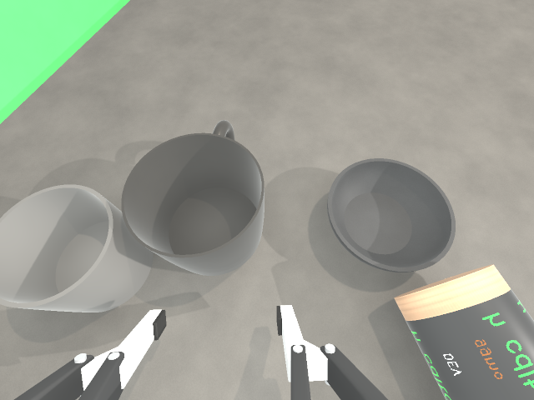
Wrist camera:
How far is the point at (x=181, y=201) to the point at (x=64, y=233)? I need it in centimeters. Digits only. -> 9.4
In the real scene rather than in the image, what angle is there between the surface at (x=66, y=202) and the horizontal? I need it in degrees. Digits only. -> 89
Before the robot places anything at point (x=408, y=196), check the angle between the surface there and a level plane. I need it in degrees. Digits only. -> 46
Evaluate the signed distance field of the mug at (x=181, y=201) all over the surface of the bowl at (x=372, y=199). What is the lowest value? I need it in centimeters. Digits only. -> 5.0
